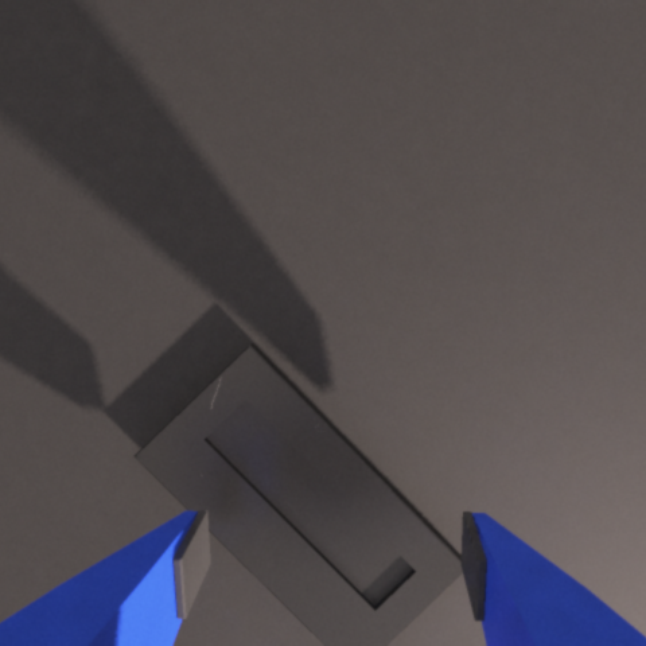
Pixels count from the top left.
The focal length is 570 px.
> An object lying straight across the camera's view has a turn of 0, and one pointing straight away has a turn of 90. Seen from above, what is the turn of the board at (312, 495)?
roughly 46 degrees
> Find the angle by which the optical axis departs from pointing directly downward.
roughly 3 degrees
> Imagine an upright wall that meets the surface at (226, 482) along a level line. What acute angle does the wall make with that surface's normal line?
roughly 0 degrees
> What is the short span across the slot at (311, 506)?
roughly 0.7 inches
